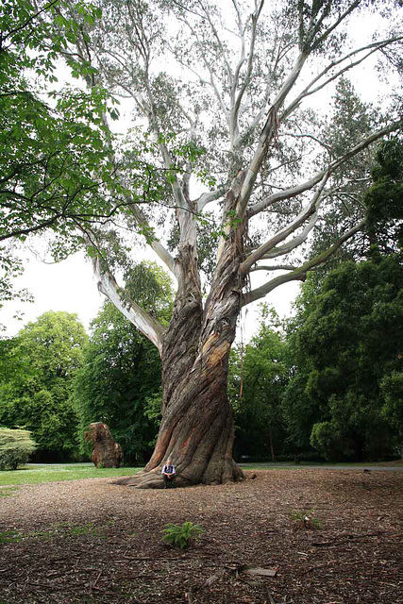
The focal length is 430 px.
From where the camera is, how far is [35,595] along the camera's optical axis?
3064 millimetres

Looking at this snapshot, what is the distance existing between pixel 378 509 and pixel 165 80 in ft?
46.3

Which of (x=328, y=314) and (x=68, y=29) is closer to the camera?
(x=68, y=29)

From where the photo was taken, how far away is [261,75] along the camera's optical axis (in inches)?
581

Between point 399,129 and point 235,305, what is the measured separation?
578 cm

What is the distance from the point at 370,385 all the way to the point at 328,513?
5.50 meters

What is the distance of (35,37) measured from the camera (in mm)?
4453

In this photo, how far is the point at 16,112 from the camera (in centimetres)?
475

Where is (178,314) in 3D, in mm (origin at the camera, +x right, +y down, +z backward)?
(-661, 372, -12445)

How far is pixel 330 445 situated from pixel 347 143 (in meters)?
9.79

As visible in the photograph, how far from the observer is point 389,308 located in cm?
879

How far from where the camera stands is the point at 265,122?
39.9ft

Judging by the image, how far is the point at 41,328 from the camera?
33.2m

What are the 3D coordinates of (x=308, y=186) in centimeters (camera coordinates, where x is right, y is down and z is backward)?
(329, -357, -1317)

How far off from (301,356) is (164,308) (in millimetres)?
12033

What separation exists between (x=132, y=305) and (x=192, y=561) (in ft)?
34.0

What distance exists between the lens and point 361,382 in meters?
10.6

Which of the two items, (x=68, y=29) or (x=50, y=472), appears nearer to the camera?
(x=68, y=29)

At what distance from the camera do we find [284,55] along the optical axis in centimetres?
1391

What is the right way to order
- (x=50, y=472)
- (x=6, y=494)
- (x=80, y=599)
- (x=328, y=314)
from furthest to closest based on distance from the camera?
1. (x=50, y=472)
2. (x=328, y=314)
3. (x=6, y=494)
4. (x=80, y=599)

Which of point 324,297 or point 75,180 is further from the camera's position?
point 324,297

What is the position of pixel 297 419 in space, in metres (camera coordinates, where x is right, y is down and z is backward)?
(4.89, 5.97, -21.67)

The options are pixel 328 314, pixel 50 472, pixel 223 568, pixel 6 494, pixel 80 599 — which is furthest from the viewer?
pixel 50 472
